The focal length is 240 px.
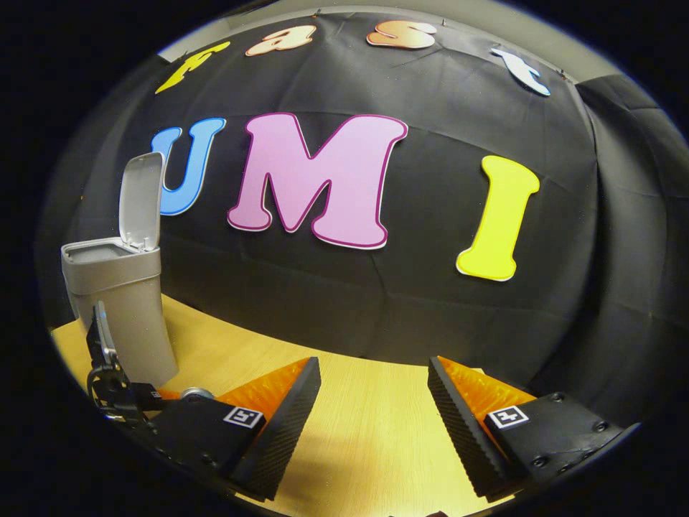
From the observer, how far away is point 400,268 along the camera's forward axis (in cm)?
45.1

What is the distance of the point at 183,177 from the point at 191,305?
0.44 meters

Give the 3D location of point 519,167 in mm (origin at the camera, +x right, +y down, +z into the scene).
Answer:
(374, -232, 356)

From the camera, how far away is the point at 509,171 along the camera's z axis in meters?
0.36

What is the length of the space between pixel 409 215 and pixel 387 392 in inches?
16.51

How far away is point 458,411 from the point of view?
7.0cm

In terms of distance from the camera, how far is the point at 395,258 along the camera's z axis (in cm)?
44.6

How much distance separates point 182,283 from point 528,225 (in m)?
0.95

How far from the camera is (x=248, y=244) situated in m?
0.49

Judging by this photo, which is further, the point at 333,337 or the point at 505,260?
the point at 333,337

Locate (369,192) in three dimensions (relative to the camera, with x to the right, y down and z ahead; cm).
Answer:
(4.5, -14.4, 41.8)

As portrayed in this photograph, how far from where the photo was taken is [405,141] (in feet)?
1.26

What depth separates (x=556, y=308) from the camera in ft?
1.35

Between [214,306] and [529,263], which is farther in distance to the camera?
[214,306]

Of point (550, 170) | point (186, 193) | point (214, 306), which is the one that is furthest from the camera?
point (214, 306)

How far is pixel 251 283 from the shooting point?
1.725 ft

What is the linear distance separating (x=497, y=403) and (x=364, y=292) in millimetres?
414
